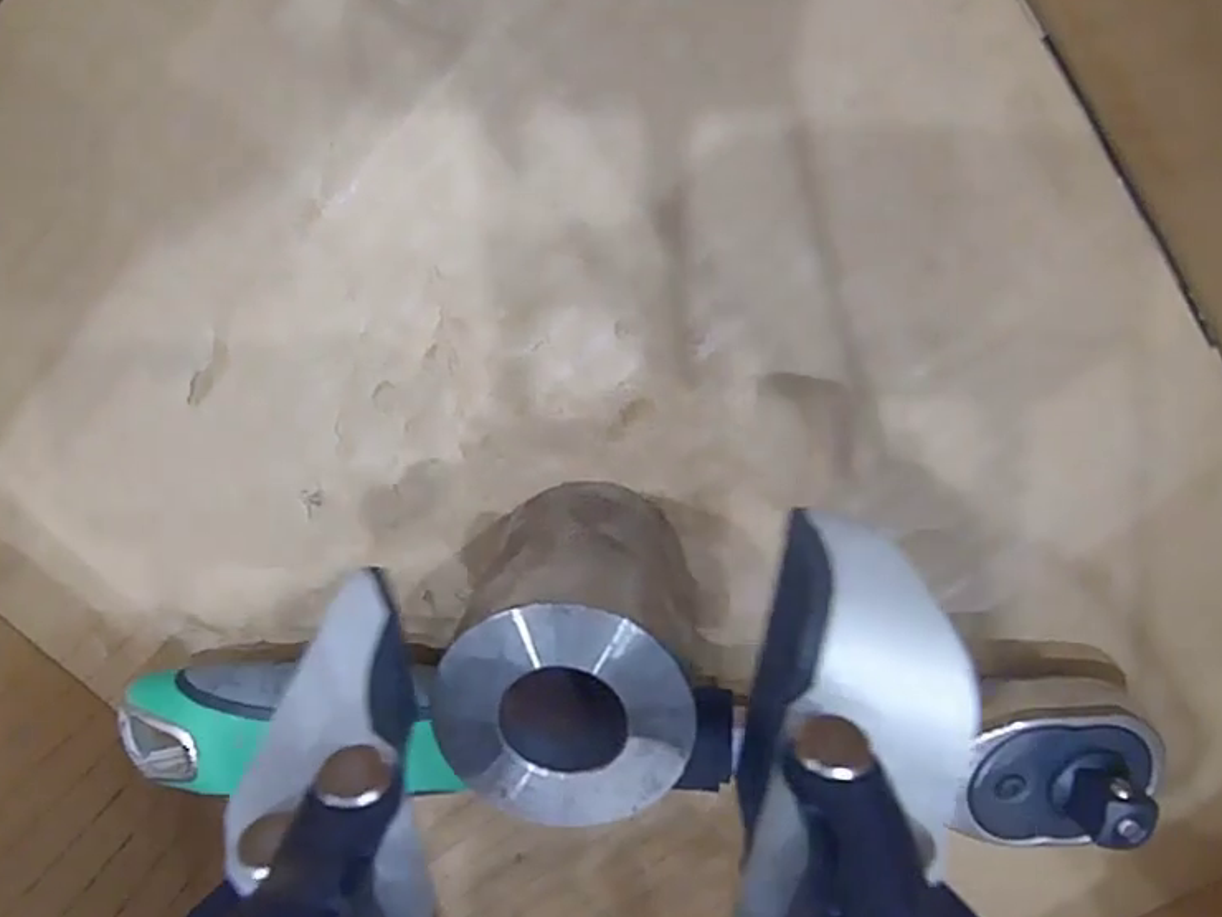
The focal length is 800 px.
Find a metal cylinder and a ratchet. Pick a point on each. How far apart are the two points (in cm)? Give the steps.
Metal cylinder: at (565, 724), depth ≈ 10.9 cm
Ratchet: at (1062, 785), depth ≈ 15.0 cm
Offset across the image ≈ 9.5 cm
Depth offset = 15.0 - 10.9 = 4.1 cm
Straight-line distance = sqrt(offset across the image^2 + depth offset^2) = sqrt(9.5^2 + 4.1^2) = 10.3 cm
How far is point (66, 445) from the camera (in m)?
0.157
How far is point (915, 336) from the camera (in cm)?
13.5
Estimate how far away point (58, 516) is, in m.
0.163
